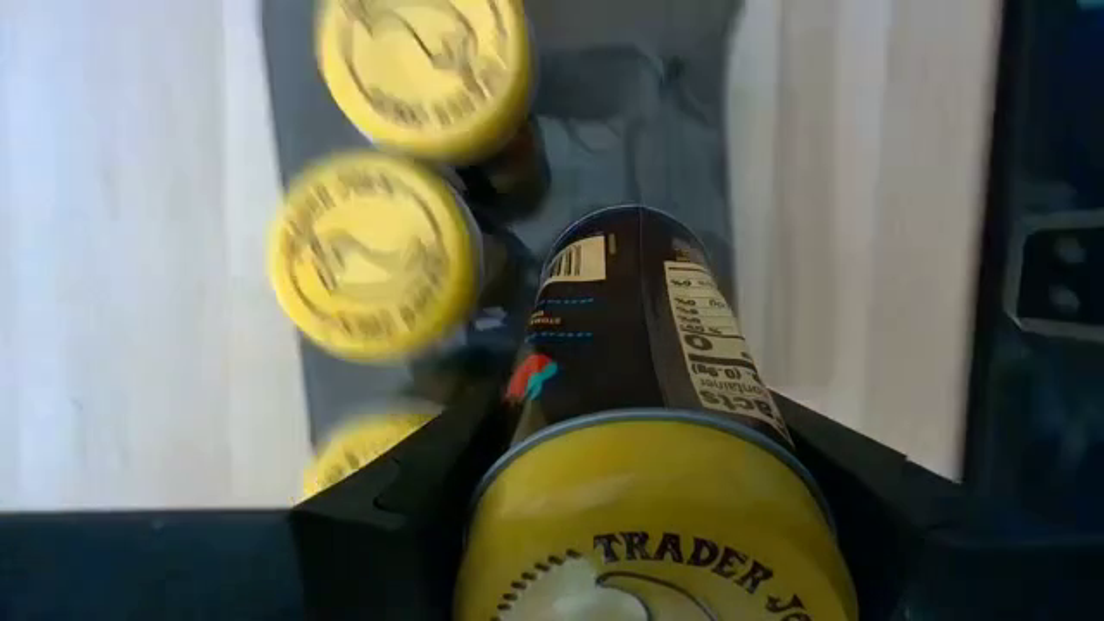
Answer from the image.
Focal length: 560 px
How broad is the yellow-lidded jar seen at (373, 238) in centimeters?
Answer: 4.9 centimeters
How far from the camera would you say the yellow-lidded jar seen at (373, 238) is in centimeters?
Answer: 13.1 centimeters
